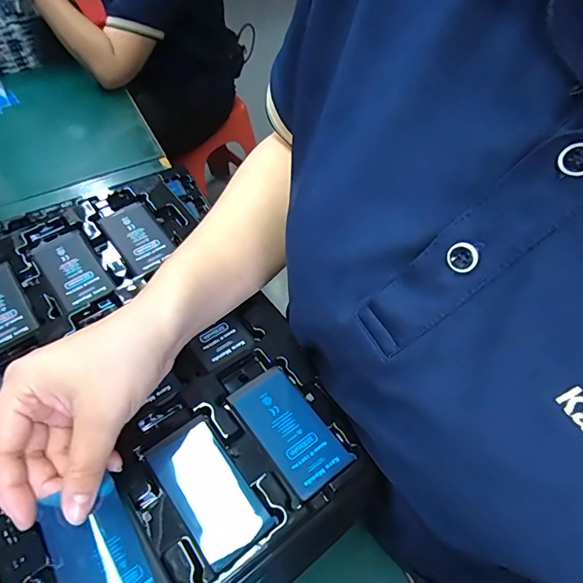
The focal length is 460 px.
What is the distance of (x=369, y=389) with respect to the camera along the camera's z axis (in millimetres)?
226

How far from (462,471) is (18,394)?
224mm

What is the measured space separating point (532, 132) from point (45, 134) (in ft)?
3.613

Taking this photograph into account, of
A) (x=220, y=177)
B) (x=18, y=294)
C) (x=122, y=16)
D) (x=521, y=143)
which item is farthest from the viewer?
(x=220, y=177)

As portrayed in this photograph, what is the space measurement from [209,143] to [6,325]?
3.422 feet

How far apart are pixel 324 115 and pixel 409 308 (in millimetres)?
115

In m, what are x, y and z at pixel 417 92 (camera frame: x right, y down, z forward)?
(0.053, -0.084, 0.193)

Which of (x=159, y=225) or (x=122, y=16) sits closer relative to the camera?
(x=159, y=225)

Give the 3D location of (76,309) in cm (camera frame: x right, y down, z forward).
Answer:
(-16.7, 1.4, 35.8)

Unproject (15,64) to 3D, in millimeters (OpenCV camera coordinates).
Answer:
(-606, -498, 1007)

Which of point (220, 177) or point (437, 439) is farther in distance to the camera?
point (220, 177)

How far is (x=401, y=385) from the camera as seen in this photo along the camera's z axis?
0.678ft

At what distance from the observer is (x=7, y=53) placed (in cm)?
99.1

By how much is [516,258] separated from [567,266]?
1.7cm

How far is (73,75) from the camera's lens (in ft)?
3.436

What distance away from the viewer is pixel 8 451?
23.9 centimetres

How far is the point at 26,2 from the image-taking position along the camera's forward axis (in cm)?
94.4

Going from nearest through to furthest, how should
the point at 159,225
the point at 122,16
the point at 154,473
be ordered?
1. the point at 154,473
2. the point at 159,225
3. the point at 122,16

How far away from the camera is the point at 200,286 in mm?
299

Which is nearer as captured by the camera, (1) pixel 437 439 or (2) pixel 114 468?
(1) pixel 437 439

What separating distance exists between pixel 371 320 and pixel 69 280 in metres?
0.274

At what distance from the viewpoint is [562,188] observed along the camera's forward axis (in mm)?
156

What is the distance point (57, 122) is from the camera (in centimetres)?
103.2
